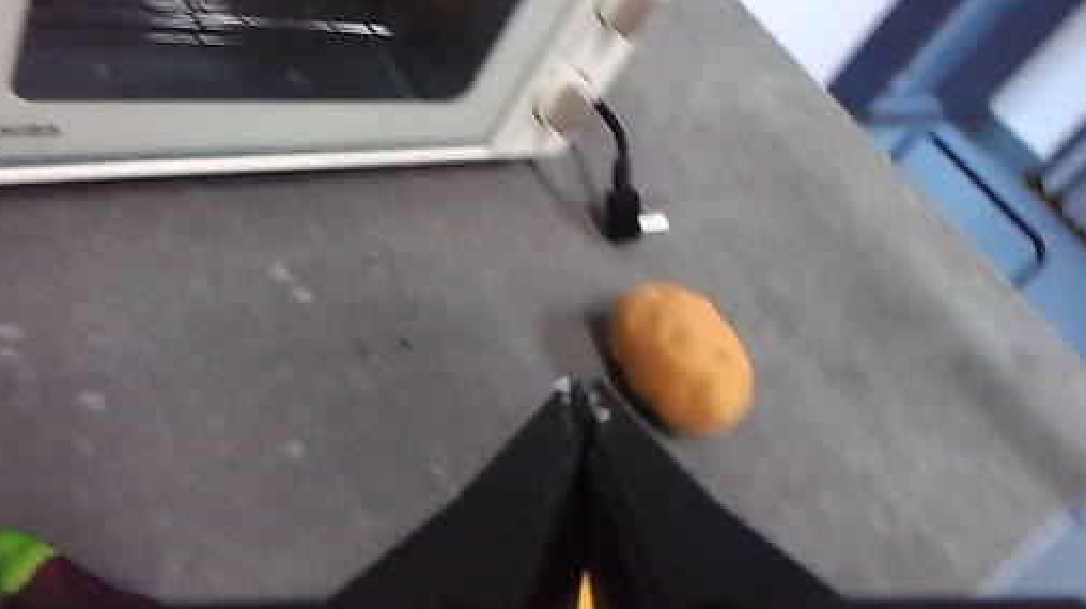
0.1 meters: is the tan potato at [683, 357] wider than that? Write 1 for yes and 0 for no.

0

Tell me how long the tan potato at [683, 357] is, end to end.

Approximately 0.090 meters

